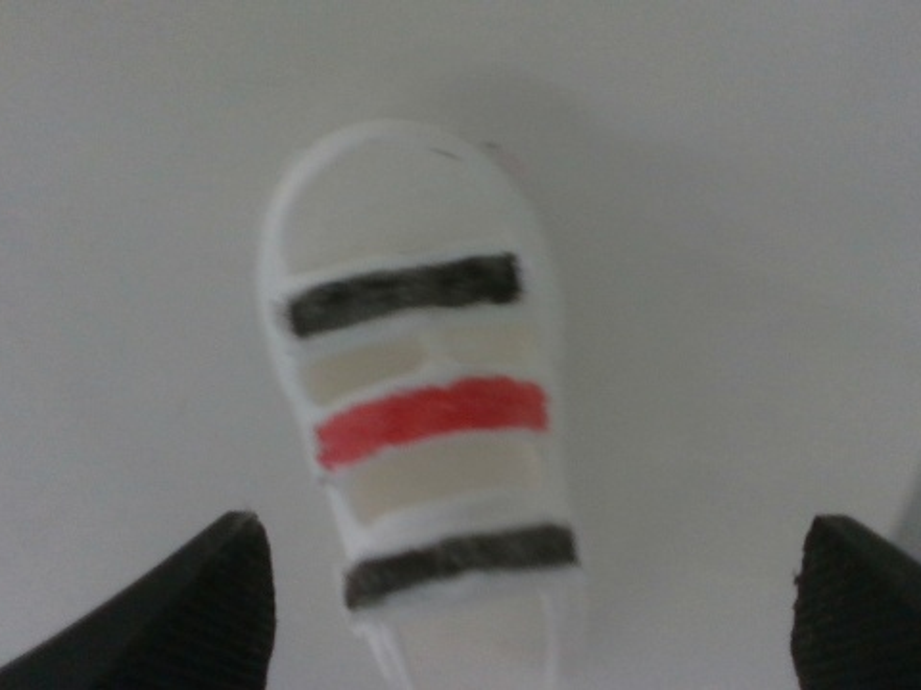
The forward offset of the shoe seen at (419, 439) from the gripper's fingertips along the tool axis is 3.3 cm.
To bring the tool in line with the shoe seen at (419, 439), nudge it left.
